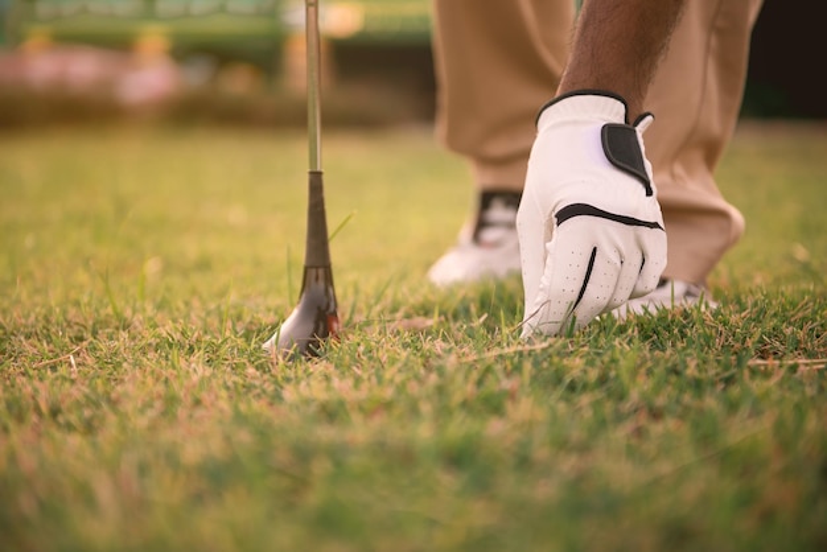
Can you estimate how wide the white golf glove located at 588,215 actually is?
3.9 inches
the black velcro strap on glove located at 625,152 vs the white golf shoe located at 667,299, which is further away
the white golf shoe
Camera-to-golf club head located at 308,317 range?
34.3 inches
